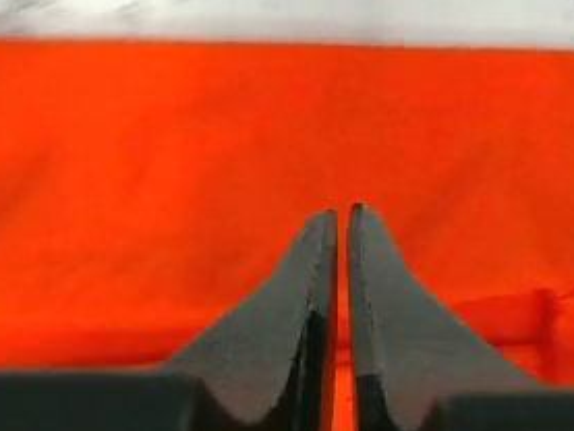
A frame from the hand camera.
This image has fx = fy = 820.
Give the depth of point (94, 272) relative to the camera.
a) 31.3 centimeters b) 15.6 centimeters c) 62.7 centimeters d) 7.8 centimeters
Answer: a)
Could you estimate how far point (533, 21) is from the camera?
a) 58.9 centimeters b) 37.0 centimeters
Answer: b)
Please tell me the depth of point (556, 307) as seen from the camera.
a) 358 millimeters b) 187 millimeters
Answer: a)
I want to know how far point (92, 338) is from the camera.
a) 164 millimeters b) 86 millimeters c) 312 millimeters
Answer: c)
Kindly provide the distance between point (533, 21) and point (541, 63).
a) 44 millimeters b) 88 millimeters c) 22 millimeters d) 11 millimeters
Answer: c)
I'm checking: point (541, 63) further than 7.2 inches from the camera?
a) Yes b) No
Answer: a)
